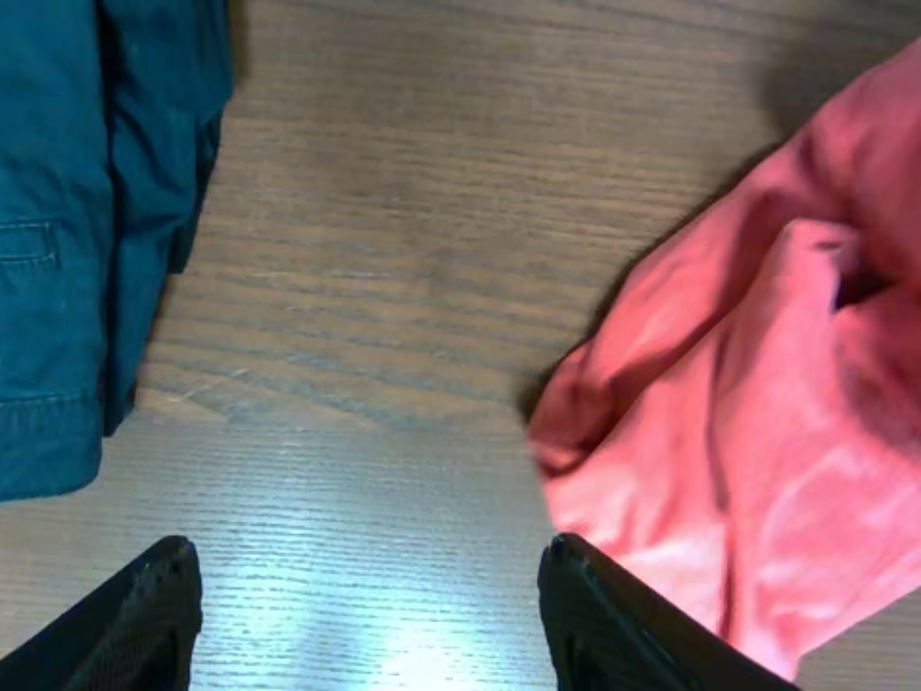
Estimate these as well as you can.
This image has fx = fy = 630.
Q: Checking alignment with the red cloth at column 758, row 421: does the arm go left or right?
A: Right.
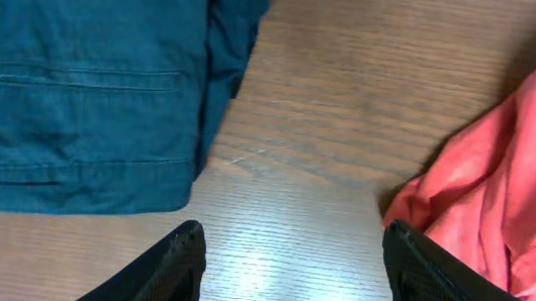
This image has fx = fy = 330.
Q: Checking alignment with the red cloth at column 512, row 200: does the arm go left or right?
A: Right.
